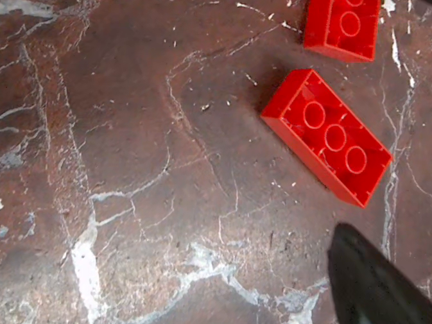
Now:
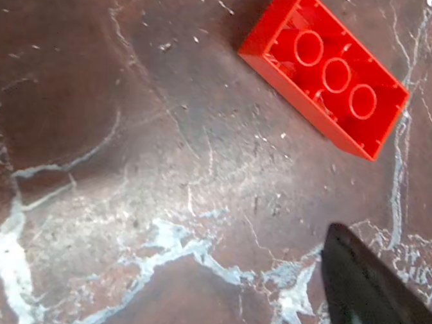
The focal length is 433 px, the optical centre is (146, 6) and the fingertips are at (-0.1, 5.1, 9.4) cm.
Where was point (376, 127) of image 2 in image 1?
[366, 181]
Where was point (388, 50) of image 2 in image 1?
[378, 121]
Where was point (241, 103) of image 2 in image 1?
[261, 155]
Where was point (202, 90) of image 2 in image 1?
[232, 142]
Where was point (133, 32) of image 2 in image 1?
[182, 94]
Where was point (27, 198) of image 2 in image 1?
[99, 216]
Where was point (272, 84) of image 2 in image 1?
[285, 141]
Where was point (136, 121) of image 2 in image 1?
[181, 163]
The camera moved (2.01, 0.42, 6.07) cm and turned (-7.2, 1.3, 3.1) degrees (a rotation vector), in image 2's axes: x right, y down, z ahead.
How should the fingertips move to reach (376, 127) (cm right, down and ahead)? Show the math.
Match in image 1: (366, 181)
Lens distortion: small
With the camera's turn undone = (366, 181) rotated by (7.2, -1.3, -3.1) degrees = (353, 108)
Disparity in x = 353 − 376 = -23 px
Pixels from centre = 353 − 146 = 207 px
Depth = (focal length × move right − pixels from centre × move ahead) / disparity = (433 × 2.01 − 207 × 6.07) / (-23) = (870.33 − 1256.49) / (-23) = -386.16 / (-23) = 16.8 cm
Right of the camera ≈ 8.9 cm
Down from the camera ≈ 4.4 cm
From the fingertips = (right, down, depth) − fingertips = (8.9, 4.4, 16.8) − (-0.1, 5.1, 9.4) = (9.0, -0.7, 7.4) cm
Between the fingers? no
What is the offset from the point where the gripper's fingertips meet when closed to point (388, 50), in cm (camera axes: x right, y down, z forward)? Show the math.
Match in image 1: (378, 121)
Lens distortion: small
With the camera's turn undone = (378, 121) rotated by (7.2, -1.3, -3.1) degrees = (365, 51)
Disparity in x = 365 − 388 = -23 px
Pixels from centre = 365 − 146 = 219 px
Depth = (focal length × move right − pixels from centre × move ahead) / disparity = (433 × 2.01 − 219 × 6.07) / (-23) = (870.33 − 1329.33) / (-23) = -459 / (-23) = 20.0 cm
Right of the camera = (x − centre x) × depth / focal length = (388 − 146) × 20.0 / 433 = 11.2 cm
Down from the camera = (y − centre y) × depth / focal length = (50 − 6) × 20.0 / 433 = 2.0 cm
From the fingertips = (right, down, depth) − fingertips = (11.2, 2.0, 20.0) − (-0.1, 5.1, 9.4) = (11.3, -3.1, 10.6) cm
Between the fingers? no
